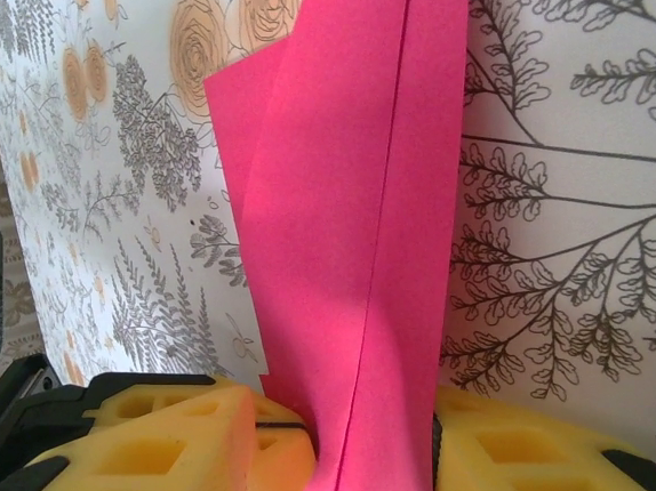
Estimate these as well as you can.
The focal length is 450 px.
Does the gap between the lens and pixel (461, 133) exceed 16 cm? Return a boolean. false
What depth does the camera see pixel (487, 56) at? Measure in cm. ~7.6 cm
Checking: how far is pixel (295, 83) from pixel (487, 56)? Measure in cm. ~4.5 cm
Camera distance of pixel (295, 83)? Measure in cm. ~10.4 cm
